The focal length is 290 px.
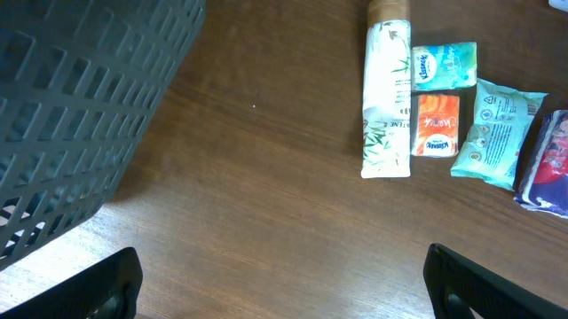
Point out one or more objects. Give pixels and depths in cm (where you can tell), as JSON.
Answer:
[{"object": "dark grey mesh basket", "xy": [80, 105]}, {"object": "tube", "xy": [389, 89], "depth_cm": 33.4}]

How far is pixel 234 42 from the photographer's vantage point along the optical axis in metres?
0.37

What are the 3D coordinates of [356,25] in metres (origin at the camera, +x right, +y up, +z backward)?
(0.091, 0.175, -0.371)

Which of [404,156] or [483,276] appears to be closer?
[483,276]

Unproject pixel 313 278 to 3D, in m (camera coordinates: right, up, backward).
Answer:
(0.038, -0.161, -0.390)

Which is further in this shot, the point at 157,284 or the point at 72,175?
the point at 157,284

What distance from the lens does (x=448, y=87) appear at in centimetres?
34.7

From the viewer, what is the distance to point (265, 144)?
381 millimetres

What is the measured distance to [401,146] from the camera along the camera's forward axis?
0.34 metres

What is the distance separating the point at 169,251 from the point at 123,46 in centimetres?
27.2

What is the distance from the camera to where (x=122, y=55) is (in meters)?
0.23

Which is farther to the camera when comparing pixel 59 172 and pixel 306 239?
pixel 306 239

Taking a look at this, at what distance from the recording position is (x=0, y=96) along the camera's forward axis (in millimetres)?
150

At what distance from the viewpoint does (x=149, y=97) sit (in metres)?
0.33

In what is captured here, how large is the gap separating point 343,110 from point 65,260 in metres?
0.43

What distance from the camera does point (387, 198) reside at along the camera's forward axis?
0.38 meters

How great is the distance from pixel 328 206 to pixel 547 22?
0.37 m

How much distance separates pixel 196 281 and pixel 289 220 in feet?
0.51
